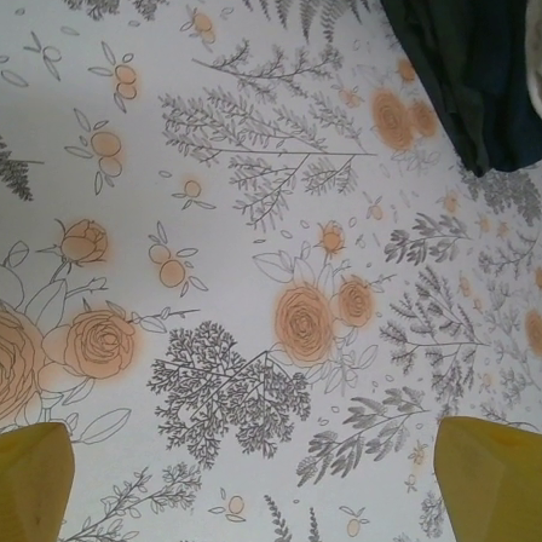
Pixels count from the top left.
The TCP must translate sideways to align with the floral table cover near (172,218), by 3.4 centimeters left.
